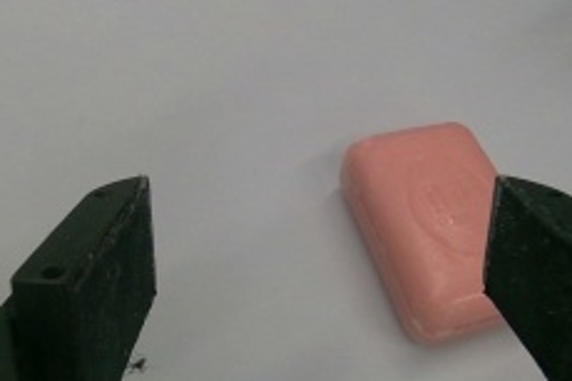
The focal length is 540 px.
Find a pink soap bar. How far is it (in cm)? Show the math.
Position in the image: (419, 175)
Edge pixels: (403, 132), (469, 330)
Span in the image = sqrt((469 - 403)^2 + (330 - 132)^2) = 209 px
True span ≈ 7.6 cm
Depth = focal length * true span / span in the image = 540 * 7.6 / 209 = 19.6 cm
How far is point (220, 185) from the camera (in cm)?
22.3
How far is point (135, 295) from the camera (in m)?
0.09
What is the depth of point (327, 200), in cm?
22.1
